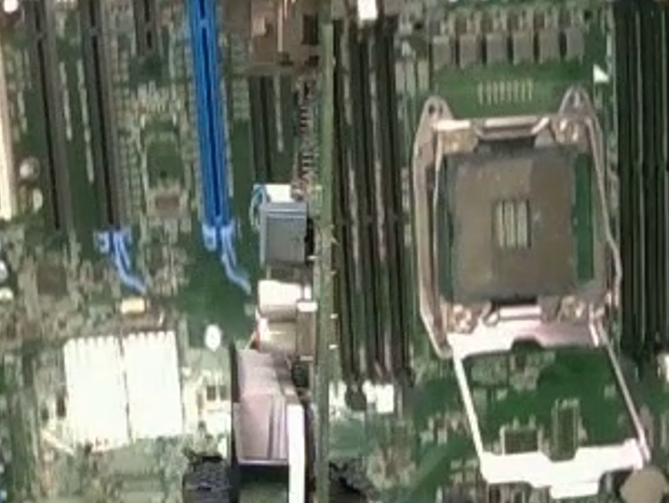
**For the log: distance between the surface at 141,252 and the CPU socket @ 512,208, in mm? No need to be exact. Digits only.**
147

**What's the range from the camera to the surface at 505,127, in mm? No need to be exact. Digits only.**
347

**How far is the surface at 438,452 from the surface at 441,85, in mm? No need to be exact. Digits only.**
149

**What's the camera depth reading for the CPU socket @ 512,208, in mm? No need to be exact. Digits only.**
356

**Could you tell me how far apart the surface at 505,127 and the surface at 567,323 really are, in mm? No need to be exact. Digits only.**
82

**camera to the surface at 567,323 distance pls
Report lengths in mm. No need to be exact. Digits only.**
360

